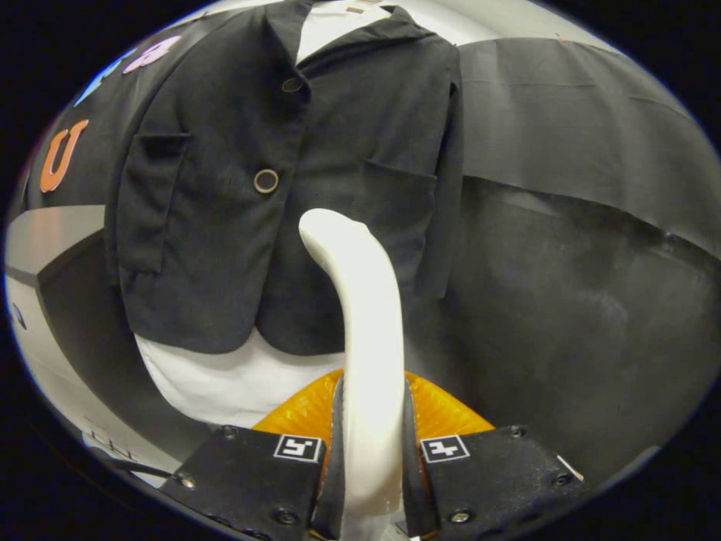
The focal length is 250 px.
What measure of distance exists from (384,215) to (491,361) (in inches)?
19.62

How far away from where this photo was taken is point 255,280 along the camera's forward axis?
0.617ft

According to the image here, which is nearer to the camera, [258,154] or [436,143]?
[258,154]

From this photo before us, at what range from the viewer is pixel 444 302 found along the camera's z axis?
0.603 meters

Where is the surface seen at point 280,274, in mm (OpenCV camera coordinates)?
(-67, 4, 202)

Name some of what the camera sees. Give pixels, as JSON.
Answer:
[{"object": "garment steamer", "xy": [360, 316]}, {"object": "white shirt", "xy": [224, 381]}]

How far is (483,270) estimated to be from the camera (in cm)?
51.0

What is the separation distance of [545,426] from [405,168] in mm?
665

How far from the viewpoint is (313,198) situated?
18.3 cm

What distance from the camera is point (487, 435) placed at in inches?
2.24

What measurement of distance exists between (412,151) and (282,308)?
0.651 ft

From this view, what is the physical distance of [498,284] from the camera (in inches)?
18.85

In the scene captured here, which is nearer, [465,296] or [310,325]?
[310,325]

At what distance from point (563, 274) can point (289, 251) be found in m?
0.462

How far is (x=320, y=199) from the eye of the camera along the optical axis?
0.606ft

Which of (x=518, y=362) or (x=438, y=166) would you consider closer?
(x=438, y=166)

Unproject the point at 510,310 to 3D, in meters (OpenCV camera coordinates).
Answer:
(0.315, 0.096, 0.455)

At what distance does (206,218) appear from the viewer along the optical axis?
0.161 m
